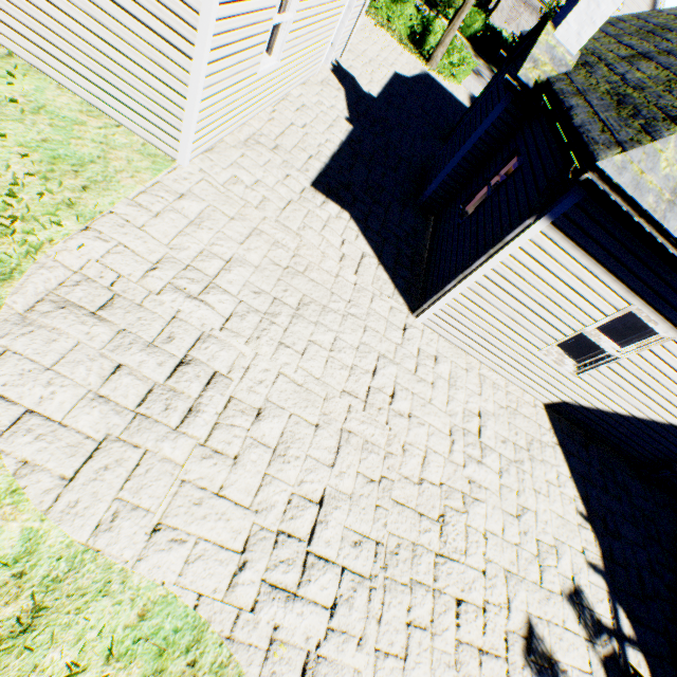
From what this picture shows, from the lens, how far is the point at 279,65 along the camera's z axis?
6898 millimetres

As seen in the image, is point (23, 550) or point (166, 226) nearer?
point (23, 550)

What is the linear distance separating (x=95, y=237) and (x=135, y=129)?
7.50 ft

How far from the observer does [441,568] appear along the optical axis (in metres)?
4.30

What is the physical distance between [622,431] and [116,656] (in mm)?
9119

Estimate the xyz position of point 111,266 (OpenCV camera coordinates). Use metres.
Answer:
(-2.75, -0.88, 4.10)

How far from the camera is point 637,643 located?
531 centimetres

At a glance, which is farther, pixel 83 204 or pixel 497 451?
pixel 497 451

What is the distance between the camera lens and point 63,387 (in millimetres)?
3275

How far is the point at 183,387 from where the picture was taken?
3.82 metres

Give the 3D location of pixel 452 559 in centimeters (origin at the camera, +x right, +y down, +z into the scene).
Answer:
(149, 289, 444)

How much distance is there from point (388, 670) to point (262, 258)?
532 centimetres

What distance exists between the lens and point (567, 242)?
4758 millimetres

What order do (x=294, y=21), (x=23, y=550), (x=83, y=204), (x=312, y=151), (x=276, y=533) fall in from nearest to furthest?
(x=23, y=550) → (x=276, y=533) → (x=83, y=204) → (x=294, y=21) → (x=312, y=151)

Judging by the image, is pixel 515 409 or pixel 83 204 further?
pixel 515 409

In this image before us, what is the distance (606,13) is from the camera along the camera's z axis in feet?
20.2

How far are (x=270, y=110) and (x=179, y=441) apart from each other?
24.7 ft

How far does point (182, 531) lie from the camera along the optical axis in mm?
3184

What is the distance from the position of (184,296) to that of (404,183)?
7270 millimetres

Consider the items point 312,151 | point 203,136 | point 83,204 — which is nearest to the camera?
point 83,204

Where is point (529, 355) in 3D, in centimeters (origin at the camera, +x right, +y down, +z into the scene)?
(364, 33, 645)

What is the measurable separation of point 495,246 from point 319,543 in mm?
4683

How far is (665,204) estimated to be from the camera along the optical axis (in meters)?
4.05
